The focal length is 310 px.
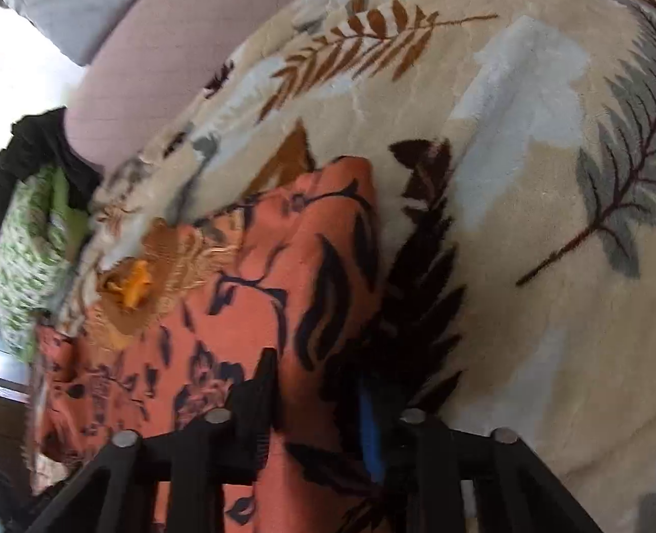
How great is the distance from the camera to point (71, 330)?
344 mm

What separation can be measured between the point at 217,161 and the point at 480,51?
217 mm

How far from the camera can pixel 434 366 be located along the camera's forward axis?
106 mm

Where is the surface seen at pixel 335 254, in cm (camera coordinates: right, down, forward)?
(0.3, -0.4, 10.2)

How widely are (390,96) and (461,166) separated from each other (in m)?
0.065

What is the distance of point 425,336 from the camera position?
0.112m

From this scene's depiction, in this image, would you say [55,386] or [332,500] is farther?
[55,386]

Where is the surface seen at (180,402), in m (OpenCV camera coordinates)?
(-0.087, 0.081, 0.159)

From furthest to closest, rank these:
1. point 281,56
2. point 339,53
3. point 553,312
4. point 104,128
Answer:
point 104,128, point 281,56, point 339,53, point 553,312

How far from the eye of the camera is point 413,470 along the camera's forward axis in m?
0.063

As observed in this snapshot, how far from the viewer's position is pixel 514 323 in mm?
94

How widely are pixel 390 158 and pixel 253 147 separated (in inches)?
4.90

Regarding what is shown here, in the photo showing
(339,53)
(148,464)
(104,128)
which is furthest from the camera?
(104,128)

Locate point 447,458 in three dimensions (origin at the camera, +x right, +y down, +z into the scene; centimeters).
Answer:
(2.9, 4.5, 6.1)

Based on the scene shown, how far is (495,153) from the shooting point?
11.5 cm

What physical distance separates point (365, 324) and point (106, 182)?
0.500 metres

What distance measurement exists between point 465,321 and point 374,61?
0.172 meters

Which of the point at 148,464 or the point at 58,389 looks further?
the point at 58,389

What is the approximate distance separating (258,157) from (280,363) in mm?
165

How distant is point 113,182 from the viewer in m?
0.398

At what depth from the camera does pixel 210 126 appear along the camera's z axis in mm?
280

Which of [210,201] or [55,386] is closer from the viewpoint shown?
[210,201]

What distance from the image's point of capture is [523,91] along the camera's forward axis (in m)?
0.112
